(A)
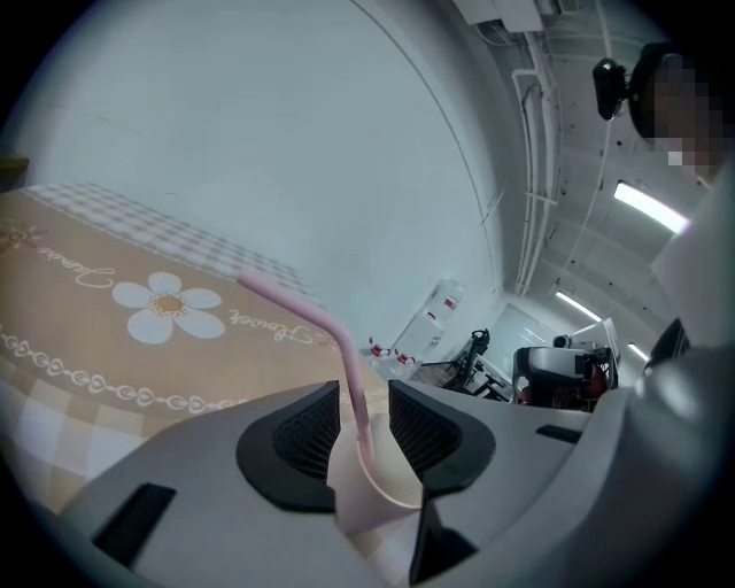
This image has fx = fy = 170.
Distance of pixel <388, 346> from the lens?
167.1cm

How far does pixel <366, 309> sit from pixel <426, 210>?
80.1cm

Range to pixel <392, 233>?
101.4cm

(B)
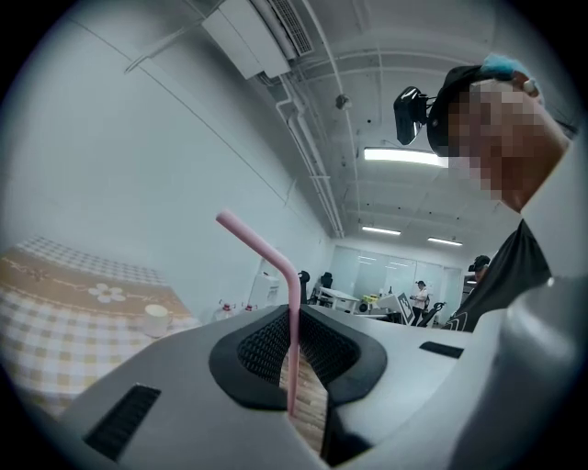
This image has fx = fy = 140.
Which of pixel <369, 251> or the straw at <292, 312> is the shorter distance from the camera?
the straw at <292, 312>

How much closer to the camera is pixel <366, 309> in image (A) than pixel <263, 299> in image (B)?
54.0cm

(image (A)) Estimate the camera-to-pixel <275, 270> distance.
56.5cm

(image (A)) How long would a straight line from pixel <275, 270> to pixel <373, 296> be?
73.6cm

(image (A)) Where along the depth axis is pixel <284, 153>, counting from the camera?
51.2cm

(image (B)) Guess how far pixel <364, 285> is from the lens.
438.6cm

